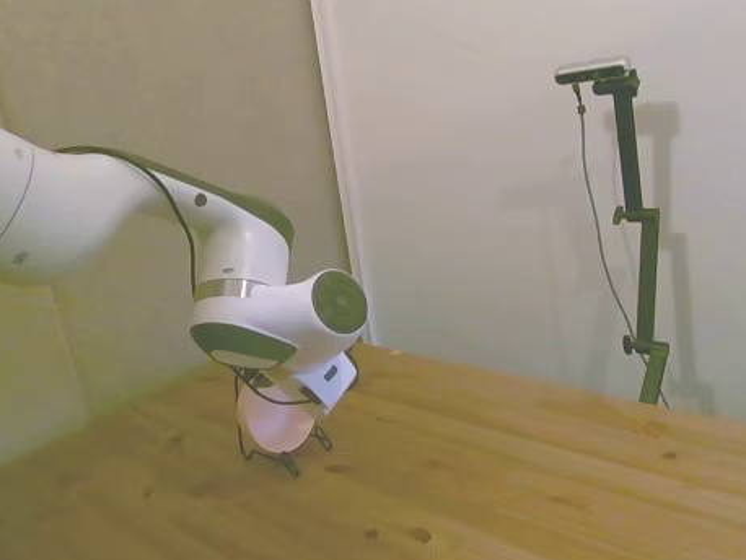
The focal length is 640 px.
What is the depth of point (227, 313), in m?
0.631
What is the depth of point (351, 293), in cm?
66.4
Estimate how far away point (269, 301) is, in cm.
64.0
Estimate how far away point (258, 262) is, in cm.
66.3
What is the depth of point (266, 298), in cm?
64.2
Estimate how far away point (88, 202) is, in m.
0.504
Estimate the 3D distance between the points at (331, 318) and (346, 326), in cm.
1.8
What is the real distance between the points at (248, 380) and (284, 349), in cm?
28.0
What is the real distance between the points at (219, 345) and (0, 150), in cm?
26.7
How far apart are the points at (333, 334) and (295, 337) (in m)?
0.040
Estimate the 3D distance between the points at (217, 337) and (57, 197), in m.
0.212
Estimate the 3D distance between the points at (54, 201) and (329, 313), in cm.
26.9
